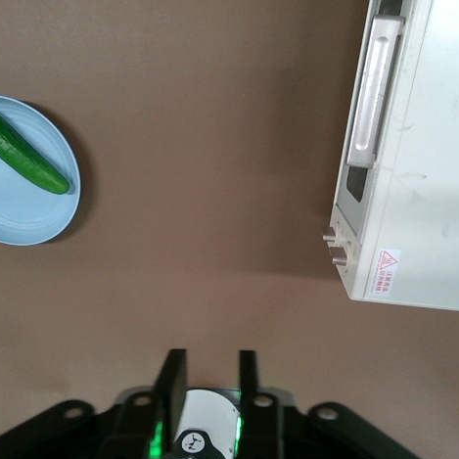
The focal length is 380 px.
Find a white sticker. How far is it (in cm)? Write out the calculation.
Position in the image: (388, 258)
Endpoints: (377, 297), (390, 249)
Apparent span = √((390 - 377)² + (297 - 249)²) = 50 px
True span ≈ 5.4 cm
Distance = focal length × true span / apparent span = 380 × 5.4 / 50 = 41.0 cm
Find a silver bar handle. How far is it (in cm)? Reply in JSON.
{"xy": [386, 26], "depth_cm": 32.8}
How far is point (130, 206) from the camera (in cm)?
59.7
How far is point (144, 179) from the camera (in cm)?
58.0
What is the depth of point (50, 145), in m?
0.556
